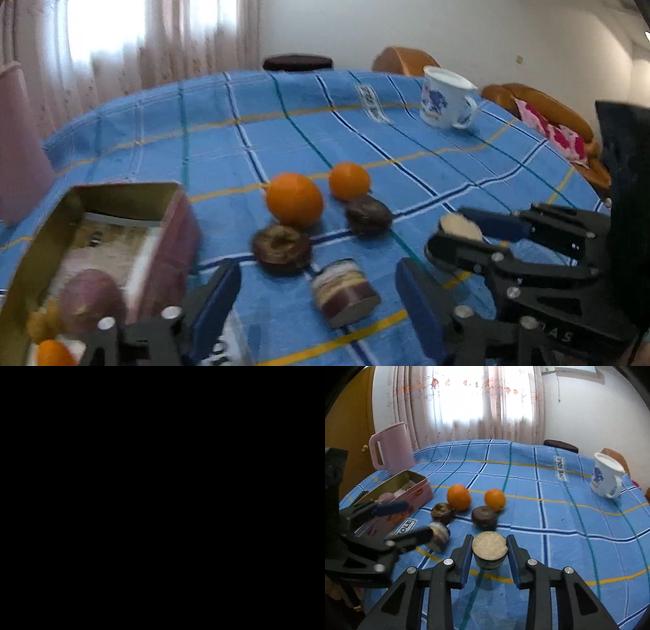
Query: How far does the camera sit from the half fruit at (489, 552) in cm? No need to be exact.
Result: 10 centimeters.
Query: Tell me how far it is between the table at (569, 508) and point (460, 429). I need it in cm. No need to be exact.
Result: 129 centimeters.
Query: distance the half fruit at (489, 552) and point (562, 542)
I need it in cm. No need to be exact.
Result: 11 centimeters.
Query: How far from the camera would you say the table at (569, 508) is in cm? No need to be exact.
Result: 20 centimeters.
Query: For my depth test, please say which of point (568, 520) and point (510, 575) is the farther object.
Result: Point (568, 520).
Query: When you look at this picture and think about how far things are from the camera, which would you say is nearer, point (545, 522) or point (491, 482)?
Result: Point (545, 522).
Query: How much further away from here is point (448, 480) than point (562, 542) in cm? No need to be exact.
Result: 16 centimeters.
